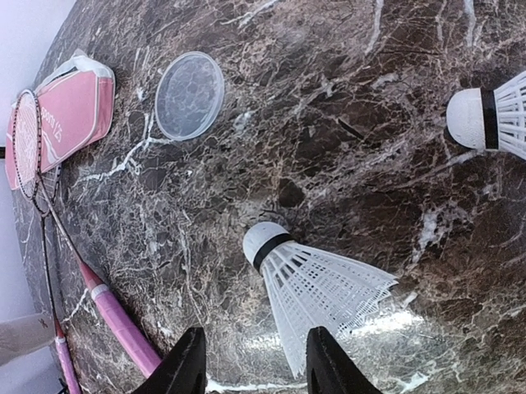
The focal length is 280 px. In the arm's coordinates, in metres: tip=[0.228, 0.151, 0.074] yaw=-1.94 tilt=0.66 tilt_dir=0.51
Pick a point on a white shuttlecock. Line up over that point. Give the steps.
White shuttlecock: pixel (316, 287)
Going straight down, the gripper lands at: (300, 301)
Error right in the picture ~ 0.008 m
Error up in the picture ~ 0.007 m
Picture right, in the arm's axes = (cos(yaw), sin(yaw)) = (cos(-1.94), sin(-1.94)) = (-0.361, -0.933)
Picture up, in the arm's axes = (-sin(yaw), cos(yaw)) = (0.933, -0.361)
Move = error right * picture right + error up * picture up = 0.008 * (-0.361, -0.933) + 0.007 * (0.933, -0.361) = (0.004, -0.010) m
Goal = tip + move = (0.228, 0.151) + (0.004, -0.010) = (0.232, 0.141) m
Length of the move = sqrt(0.004**2 + (-0.010)**2) = 0.011 m
Lined up to begin with (within 0.02 m)? 0.011 < 0.02, so yes
